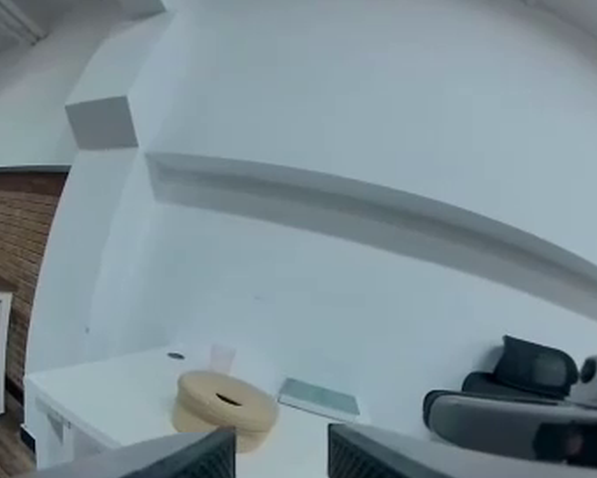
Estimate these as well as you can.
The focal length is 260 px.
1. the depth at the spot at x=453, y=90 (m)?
0.888 metres
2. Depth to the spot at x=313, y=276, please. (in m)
0.921 metres
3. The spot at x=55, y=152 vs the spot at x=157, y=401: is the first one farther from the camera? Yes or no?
Yes
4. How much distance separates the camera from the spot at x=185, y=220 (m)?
1.039 metres
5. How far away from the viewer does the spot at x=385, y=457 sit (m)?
0.066 metres
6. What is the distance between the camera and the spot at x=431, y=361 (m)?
0.799 metres
